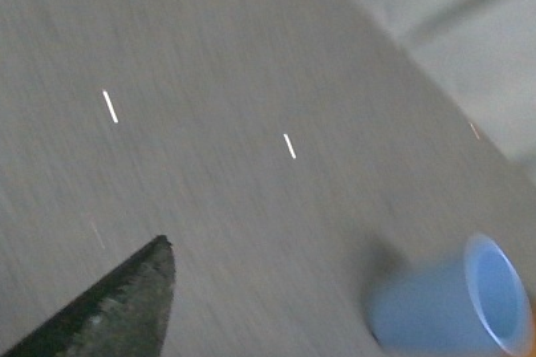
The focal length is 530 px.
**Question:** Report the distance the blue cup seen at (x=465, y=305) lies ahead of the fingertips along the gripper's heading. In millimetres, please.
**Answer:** ~173 mm

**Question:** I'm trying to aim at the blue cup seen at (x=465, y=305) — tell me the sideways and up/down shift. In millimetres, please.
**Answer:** Right: 80 mm / down: 183 mm

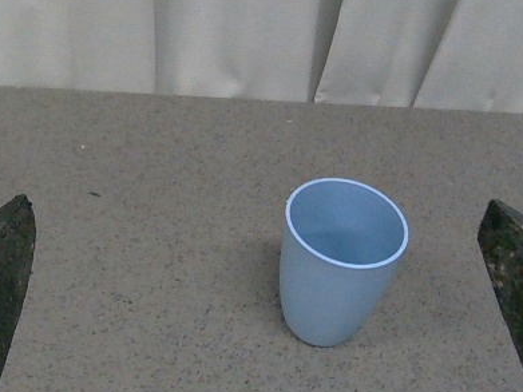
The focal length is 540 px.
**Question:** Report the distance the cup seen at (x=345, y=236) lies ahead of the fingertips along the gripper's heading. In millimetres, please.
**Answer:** ~223 mm

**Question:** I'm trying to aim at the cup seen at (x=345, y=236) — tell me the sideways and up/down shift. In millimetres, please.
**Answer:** Right: 98 mm / down: 206 mm

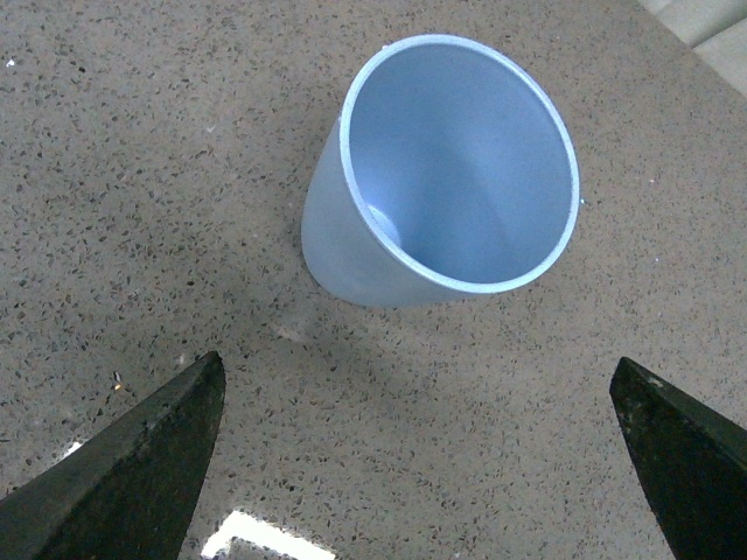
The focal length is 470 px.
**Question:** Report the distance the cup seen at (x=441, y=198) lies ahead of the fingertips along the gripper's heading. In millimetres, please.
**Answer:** ~118 mm

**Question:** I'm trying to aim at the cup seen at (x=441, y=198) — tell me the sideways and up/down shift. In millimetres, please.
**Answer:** Right: 22 mm / up: 1 mm

